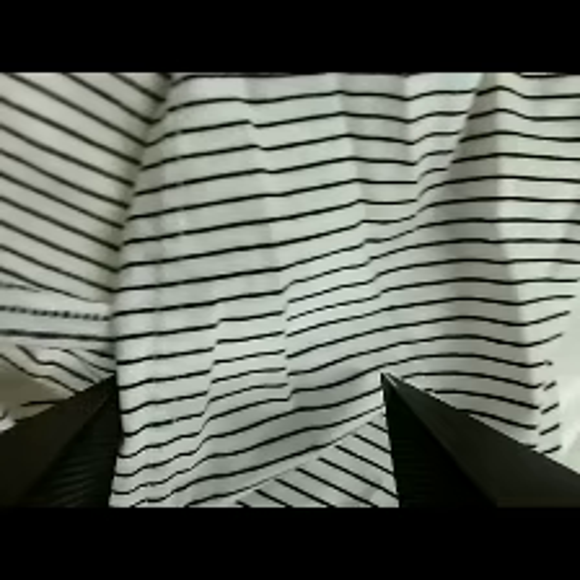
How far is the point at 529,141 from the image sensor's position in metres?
0.154

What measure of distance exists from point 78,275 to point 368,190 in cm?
7.3

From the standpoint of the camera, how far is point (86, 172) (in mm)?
130

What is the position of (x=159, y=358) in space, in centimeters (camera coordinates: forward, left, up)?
(13.7, 2.1, -0.8)

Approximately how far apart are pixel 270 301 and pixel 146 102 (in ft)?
0.175

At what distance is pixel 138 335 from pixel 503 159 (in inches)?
4.05

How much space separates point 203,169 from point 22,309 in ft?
0.169

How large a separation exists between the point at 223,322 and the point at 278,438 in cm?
4.0

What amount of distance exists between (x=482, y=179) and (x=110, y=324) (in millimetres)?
102

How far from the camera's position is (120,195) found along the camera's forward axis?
5.24 inches

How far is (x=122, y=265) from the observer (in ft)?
0.442

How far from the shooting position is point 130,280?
0.135 meters

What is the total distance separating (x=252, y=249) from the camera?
139 mm

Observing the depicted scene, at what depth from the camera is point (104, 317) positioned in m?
0.137

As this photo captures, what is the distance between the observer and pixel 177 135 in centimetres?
12.9

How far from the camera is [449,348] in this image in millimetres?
173

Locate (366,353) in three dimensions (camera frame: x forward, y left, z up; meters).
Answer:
(0.167, -0.032, -0.009)

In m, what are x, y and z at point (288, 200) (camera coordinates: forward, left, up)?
(0.139, -0.009, 0.028)
